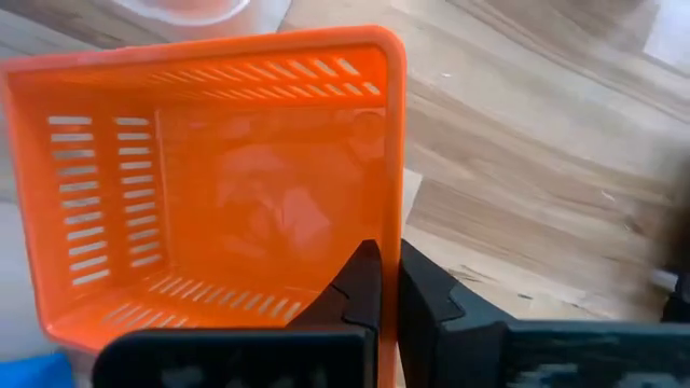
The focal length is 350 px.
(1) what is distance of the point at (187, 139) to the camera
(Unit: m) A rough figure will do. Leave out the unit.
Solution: 0.19
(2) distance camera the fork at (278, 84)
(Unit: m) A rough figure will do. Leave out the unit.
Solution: Not visible.
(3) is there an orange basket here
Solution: Yes.
